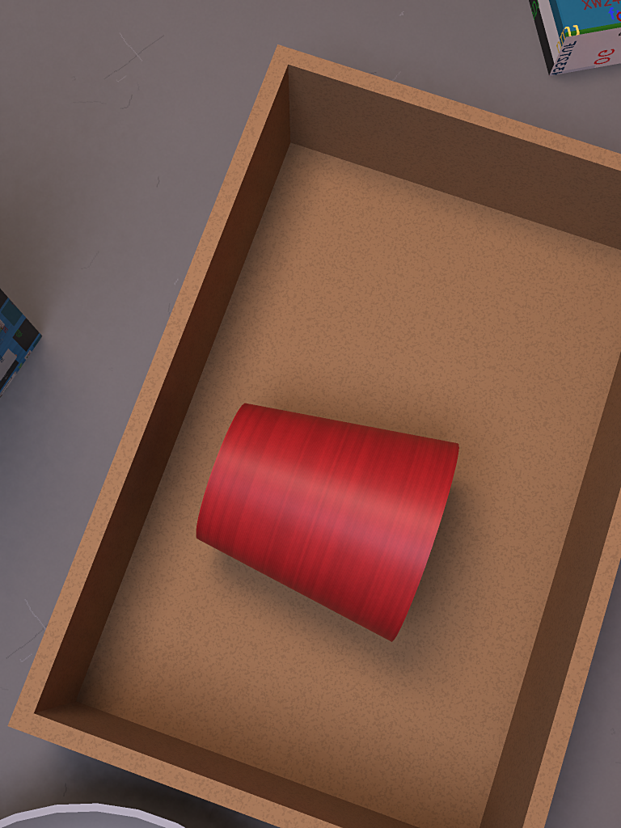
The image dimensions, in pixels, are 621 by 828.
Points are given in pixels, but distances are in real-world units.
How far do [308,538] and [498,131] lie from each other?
0.626 feet

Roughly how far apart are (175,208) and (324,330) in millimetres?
98

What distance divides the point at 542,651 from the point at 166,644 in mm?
165

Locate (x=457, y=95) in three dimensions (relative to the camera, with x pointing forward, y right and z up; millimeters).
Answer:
(521, 75, 162)

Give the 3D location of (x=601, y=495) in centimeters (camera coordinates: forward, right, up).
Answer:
(43.0, 12.2, -3.4)

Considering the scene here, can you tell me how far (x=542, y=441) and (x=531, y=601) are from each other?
0.074 meters

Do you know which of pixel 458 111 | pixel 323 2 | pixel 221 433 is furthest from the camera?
pixel 323 2

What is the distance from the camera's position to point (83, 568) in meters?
0.396

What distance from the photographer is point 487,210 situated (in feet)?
1.656

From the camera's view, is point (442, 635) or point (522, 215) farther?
point (522, 215)

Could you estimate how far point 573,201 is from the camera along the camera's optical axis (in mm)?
471

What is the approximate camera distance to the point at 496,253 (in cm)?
50.0

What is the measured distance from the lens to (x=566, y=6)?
49.1 cm

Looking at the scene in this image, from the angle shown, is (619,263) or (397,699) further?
(619,263)

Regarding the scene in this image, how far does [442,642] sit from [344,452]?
0.377 ft

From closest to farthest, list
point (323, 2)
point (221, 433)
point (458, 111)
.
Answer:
point (458, 111) → point (221, 433) → point (323, 2)

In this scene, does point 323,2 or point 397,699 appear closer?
point 397,699

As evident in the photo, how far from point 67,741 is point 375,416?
199 millimetres

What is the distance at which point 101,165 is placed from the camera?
51.2 cm

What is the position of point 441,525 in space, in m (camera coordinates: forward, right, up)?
(0.472, 0.061, -0.051)

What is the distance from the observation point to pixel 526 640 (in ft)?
1.515

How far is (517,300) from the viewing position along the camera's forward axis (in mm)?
495

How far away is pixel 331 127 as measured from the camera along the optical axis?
1.582ft
